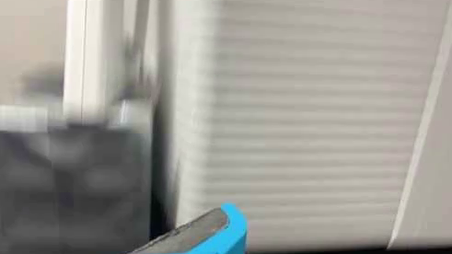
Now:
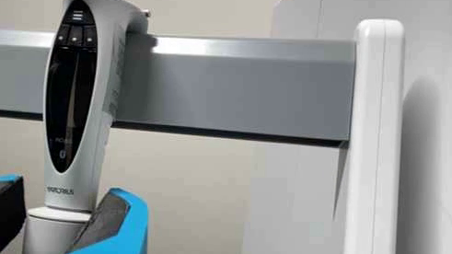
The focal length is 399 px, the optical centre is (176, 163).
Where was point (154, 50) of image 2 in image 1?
out of view
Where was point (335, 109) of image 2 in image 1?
out of view
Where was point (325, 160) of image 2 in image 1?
out of view
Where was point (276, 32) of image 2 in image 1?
out of view
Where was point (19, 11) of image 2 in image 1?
out of view
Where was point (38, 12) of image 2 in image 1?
out of view
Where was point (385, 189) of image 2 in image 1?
out of view
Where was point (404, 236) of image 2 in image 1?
out of view
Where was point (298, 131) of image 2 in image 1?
out of view
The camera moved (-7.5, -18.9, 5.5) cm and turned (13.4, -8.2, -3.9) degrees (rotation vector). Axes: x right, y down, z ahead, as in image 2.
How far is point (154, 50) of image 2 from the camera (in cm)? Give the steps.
Same point in image 1: out of view, so can't triangulate
Depth by eye ≈ 20.8 cm
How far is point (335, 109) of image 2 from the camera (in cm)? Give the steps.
Same point in image 1: out of view, so can't triangulate
Depth by eye ≈ 18.8 cm
